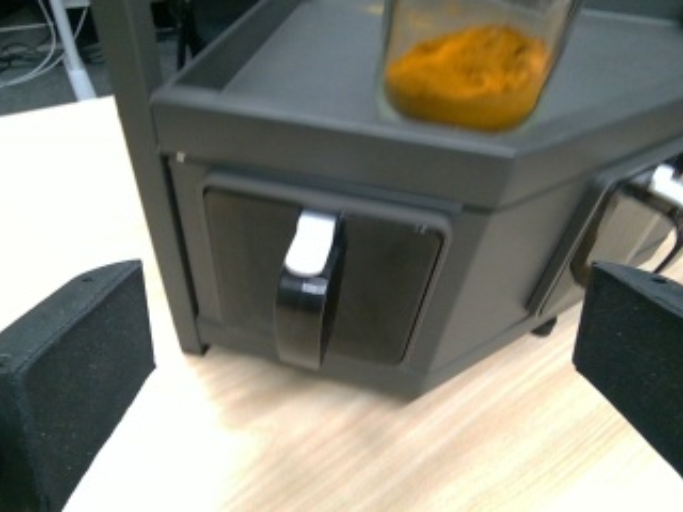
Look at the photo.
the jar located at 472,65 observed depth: 5.7 inches
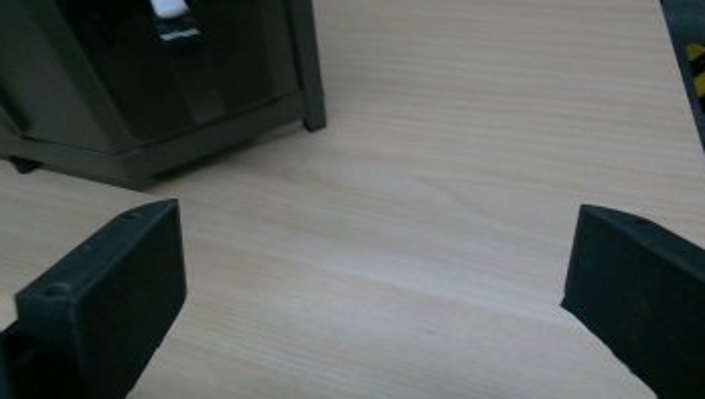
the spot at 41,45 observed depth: 7.4 inches
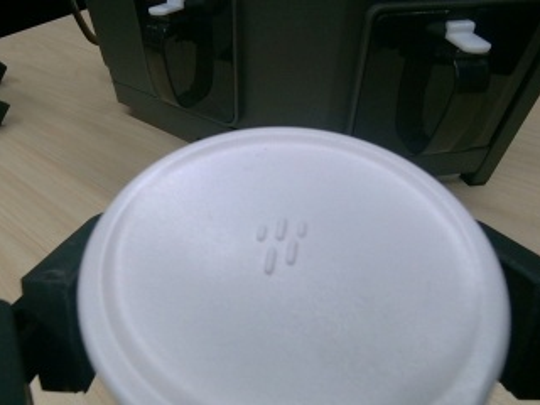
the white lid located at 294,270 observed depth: 2.6 inches
